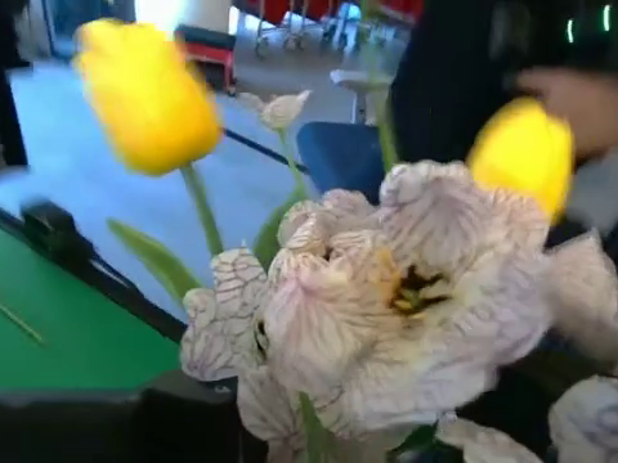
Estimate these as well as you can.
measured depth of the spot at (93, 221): 73.0 in
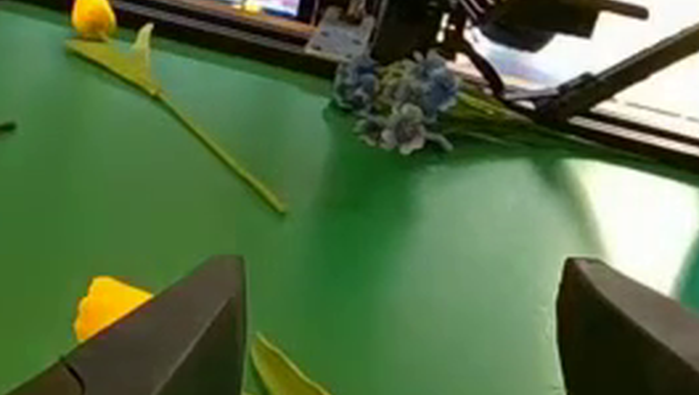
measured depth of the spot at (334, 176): 22.4 in
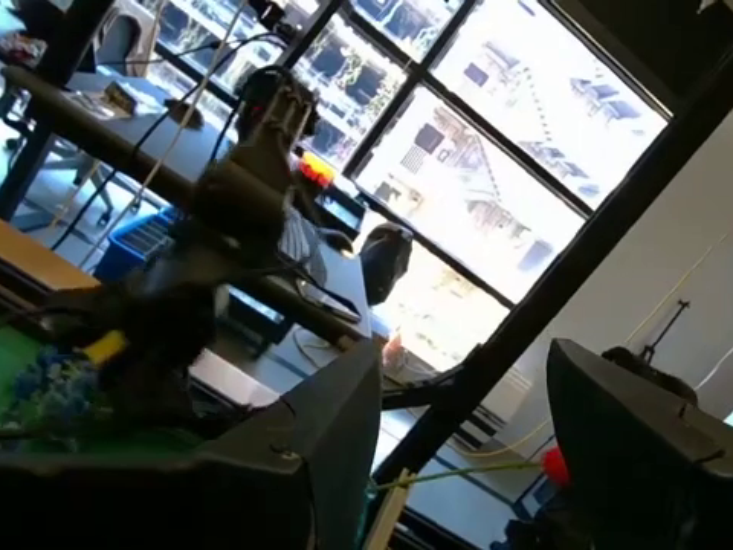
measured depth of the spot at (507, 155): 133.8 in
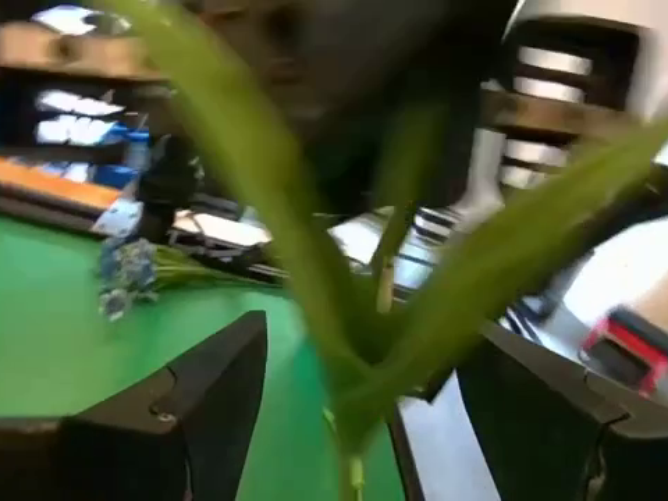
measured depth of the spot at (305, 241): 3.6 in
